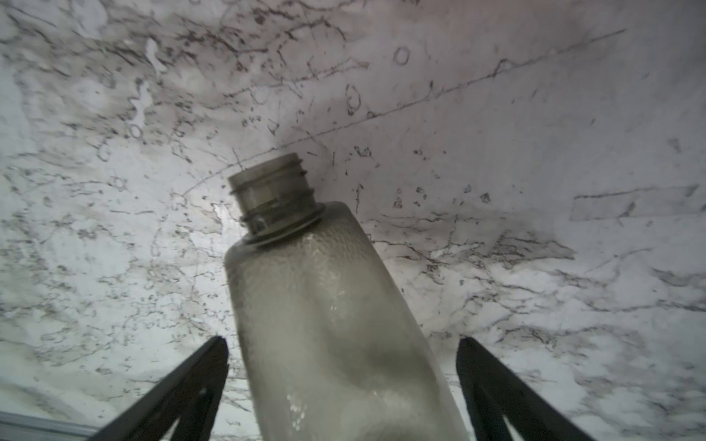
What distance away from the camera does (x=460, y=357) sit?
9.5cm

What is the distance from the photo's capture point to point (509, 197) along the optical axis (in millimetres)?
108

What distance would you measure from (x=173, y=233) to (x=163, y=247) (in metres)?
0.01

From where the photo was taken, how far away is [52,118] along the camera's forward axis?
0.341 ft

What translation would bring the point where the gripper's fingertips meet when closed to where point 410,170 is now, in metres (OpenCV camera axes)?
(0.028, -0.068, 0.011)

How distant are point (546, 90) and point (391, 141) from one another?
59 millimetres

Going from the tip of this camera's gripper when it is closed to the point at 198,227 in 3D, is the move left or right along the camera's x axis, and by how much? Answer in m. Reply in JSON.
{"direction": "left", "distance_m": 0.072}

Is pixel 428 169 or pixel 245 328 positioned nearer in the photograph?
pixel 245 328

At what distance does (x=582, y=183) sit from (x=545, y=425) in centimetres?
9.3

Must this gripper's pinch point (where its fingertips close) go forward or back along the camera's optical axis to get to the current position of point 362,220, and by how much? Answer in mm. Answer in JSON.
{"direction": "forward", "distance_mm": 21}

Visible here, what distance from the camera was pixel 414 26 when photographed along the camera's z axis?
8.6cm

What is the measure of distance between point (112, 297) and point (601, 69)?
9.87 inches

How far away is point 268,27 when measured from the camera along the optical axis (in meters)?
0.09

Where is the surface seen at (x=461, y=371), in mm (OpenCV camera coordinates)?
(45, 56, 94)

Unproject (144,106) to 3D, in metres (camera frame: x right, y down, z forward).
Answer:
(-0.082, -0.041, 0.101)

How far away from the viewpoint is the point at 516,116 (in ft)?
0.32

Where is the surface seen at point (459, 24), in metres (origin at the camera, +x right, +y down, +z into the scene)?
(0.040, -0.061, 0.086)

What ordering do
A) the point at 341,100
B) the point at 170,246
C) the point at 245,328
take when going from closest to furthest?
the point at 245,328 → the point at 341,100 → the point at 170,246

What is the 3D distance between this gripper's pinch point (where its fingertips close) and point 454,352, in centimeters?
8.6

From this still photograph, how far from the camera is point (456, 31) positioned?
0.283 feet

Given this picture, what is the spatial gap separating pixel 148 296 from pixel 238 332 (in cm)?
10.4

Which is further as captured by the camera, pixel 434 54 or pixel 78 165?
pixel 78 165

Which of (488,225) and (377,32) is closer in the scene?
(377,32)

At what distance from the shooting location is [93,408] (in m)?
0.19

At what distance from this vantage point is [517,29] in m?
0.09

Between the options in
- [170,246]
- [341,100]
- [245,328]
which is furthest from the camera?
[170,246]

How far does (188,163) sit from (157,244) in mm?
47
